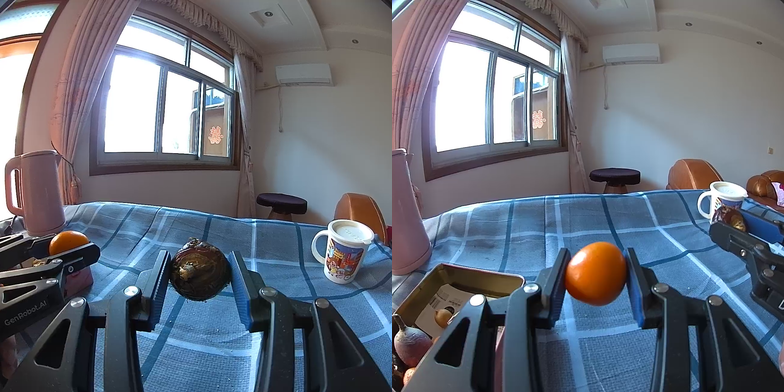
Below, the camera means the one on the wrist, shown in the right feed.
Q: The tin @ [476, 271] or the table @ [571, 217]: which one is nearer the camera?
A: The tin.
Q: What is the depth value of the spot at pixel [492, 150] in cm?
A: 130.8 cm or so.
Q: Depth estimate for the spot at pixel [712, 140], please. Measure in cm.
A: 195.0 cm from the camera.
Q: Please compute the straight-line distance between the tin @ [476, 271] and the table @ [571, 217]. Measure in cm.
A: ~22.1 cm
